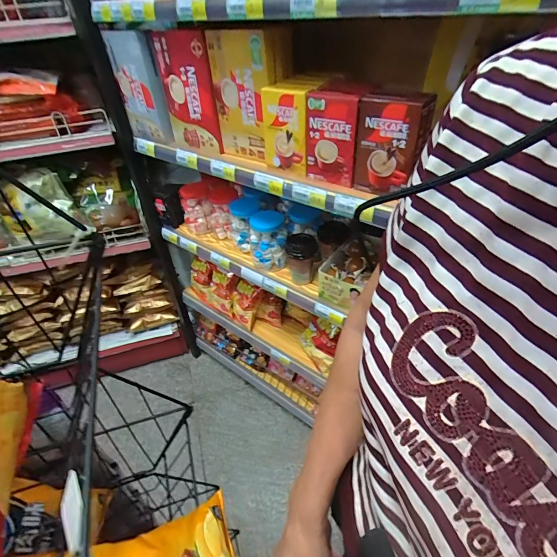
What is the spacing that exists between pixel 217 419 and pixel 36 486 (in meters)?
0.94

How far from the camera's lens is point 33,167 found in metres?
1.22

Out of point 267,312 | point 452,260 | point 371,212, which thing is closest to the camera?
point 452,260

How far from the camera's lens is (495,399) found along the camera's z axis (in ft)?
0.62

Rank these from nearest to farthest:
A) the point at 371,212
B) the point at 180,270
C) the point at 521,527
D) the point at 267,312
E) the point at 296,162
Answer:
the point at 521,527 < the point at 371,212 < the point at 296,162 < the point at 267,312 < the point at 180,270

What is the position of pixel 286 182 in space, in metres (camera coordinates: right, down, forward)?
(0.016, -0.196, 0.709)

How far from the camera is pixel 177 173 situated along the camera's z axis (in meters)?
1.50

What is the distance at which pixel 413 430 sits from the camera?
0.22m

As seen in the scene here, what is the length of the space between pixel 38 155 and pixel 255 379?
3.612 feet

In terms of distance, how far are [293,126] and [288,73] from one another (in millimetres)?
137

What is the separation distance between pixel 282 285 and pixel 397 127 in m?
0.49

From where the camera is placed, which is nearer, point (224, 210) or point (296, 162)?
point (296, 162)

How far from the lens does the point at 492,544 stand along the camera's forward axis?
0.586 feet

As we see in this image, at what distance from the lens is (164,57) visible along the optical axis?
80.3 centimetres

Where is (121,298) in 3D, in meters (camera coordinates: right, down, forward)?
(-0.657, 0.085, 1.460)

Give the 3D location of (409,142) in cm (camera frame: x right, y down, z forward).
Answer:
(20.8, -21.5, 55.2)

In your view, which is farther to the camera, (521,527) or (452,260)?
(452,260)

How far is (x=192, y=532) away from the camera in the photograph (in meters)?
0.34

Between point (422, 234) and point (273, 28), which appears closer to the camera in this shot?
point (422, 234)

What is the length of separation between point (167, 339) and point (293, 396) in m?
0.62

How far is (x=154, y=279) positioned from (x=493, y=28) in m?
1.32

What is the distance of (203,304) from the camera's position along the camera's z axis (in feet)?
4.36

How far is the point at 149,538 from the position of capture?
316 millimetres
